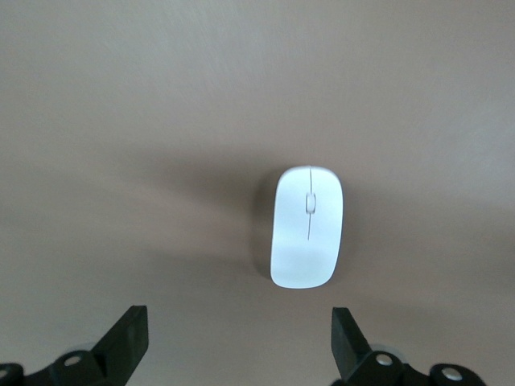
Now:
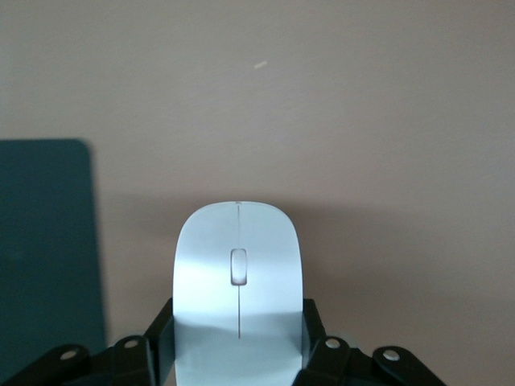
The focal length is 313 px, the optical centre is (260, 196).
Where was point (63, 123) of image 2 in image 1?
out of view
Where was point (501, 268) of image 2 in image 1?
[299, 145]
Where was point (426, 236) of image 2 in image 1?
[234, 98]
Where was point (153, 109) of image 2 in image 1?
out of view
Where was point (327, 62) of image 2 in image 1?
out of view
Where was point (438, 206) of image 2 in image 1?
[249, 69]
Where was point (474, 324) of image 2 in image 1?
[266, 193]
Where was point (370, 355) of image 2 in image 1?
on the gripper
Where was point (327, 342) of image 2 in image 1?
on the gripper
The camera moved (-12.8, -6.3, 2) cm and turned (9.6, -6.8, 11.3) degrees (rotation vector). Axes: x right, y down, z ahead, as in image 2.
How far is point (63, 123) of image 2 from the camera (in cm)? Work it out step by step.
Same point in image 1: out of view, so can't triangulate
Depth ~ 22.4 cm
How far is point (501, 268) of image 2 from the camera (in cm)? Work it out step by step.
Same point in image 1: (299, 145)
Lens distortion: small
With the camera's turn undone = (299, 145) rotated by (-9.6, 6.8, -11.3) degrees = (331, 187)
Shift in x = 331 - 501 = -170 px
Pixels from centre = 331 - 260 = 71 px
Depth = (focal length * move right - pixels from centre * move ahead) / shift = (313 * (-12.8) - 71 * 2) / (-170) = (-4006.4 - 142) / (-170) = -4148.4 / (-170) = 24.4 cm
